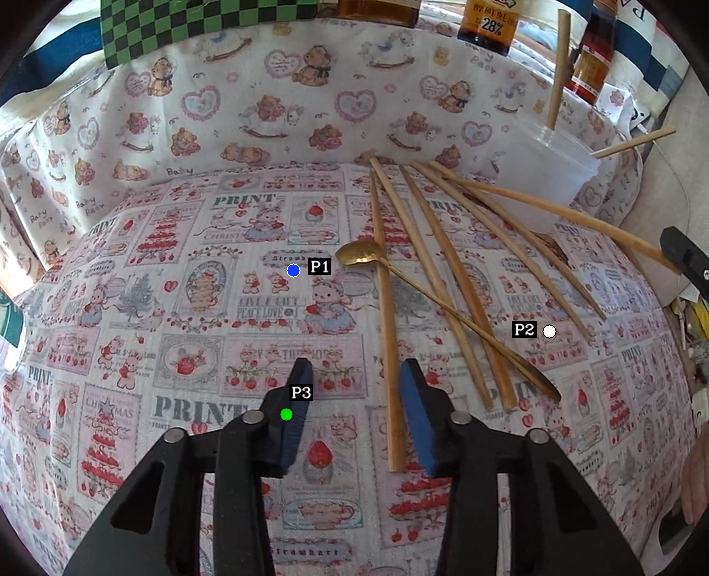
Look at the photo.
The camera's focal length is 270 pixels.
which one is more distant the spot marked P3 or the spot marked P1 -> The spot marked P1
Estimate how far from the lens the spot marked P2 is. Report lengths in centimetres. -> 15.9 centimeters
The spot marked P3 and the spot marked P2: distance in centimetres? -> 18.2 centimeters
